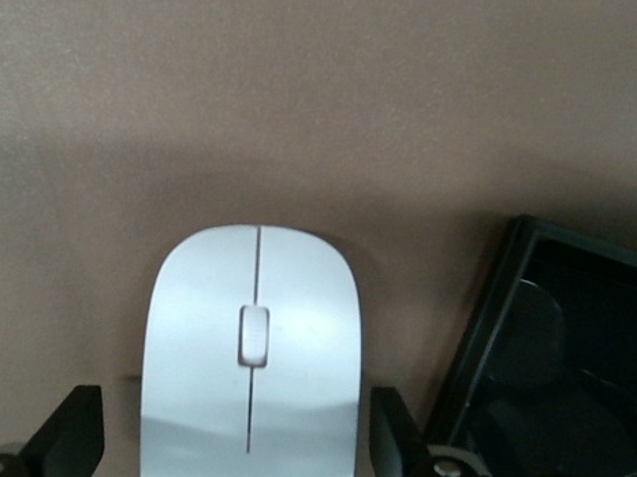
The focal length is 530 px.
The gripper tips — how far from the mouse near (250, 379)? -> Estimated at 4.0cm.
